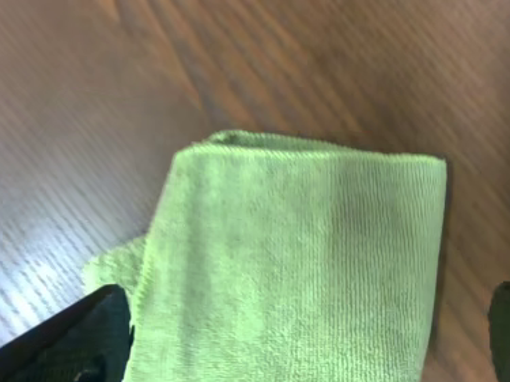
In image terms, is the cloth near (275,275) left of the end effector?

yes

Report the distance the cloth lies ahead of the fingertips along the gripper's heading.

approx. 0.110 m

